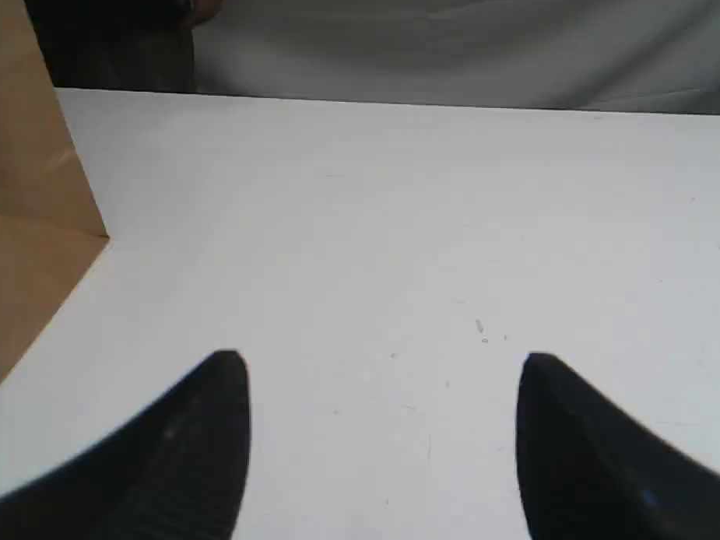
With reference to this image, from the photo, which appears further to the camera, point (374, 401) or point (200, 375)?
point (374, 401)

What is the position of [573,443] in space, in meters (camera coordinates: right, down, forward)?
(0.028, 0.022, 0.093)

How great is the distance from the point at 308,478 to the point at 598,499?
22.6 centimetres

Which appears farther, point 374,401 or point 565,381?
point 374,401

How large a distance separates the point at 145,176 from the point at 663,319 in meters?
0.362

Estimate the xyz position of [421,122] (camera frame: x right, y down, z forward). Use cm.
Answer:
(5.2, -12.6, 60.0)

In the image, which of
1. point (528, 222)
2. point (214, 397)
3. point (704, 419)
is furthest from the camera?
point (528, 222)

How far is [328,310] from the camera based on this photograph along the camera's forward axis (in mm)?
387

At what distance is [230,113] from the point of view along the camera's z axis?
2.038 ft

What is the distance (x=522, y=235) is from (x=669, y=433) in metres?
0.169

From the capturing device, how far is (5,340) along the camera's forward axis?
0.350m

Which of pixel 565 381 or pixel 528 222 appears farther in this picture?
pixel 528 222

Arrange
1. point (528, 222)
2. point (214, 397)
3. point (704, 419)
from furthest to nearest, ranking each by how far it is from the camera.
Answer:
point (528, 222)
point (704, 419)
point (214, 397)

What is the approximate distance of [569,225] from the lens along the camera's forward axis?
45.9 cm

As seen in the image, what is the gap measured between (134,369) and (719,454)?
0.267 m

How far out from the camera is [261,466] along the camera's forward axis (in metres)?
0.302

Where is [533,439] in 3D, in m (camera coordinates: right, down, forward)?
(0.027, 0.026, 0.110)

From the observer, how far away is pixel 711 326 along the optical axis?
0.372 meters

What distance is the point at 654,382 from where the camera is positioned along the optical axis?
0.338 m

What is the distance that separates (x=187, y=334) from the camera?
0.373m

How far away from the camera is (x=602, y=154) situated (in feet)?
1.786

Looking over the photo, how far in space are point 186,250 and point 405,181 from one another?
0.540 feet

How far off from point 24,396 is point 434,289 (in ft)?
0.696
